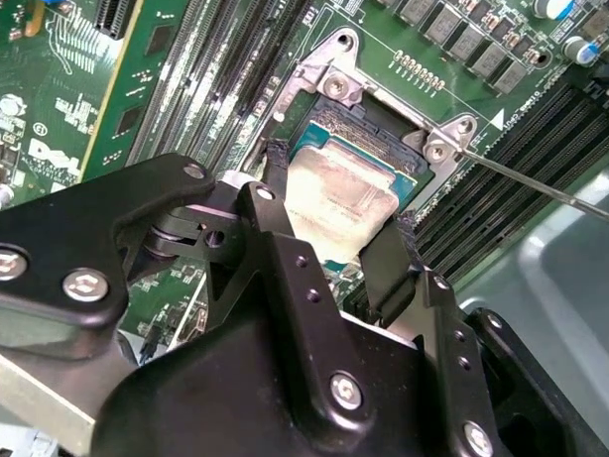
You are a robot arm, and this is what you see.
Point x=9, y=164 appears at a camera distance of 6.2 in.
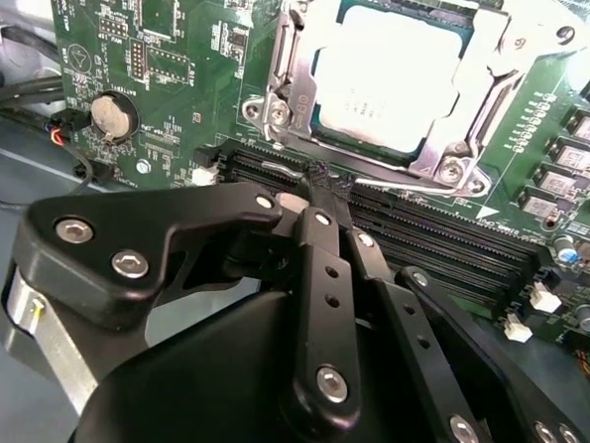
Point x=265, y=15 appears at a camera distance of 5.5 in.
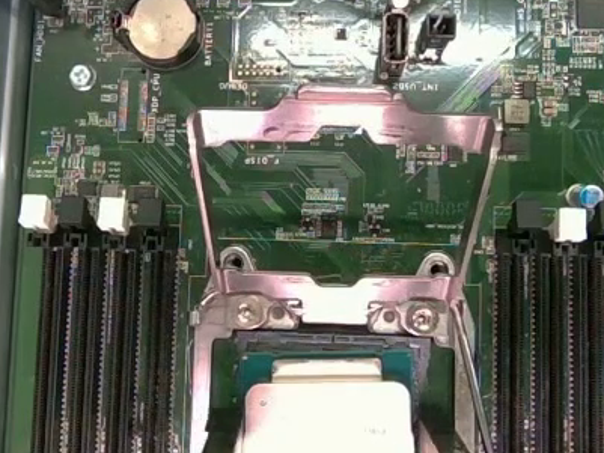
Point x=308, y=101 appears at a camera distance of 6.5 in.
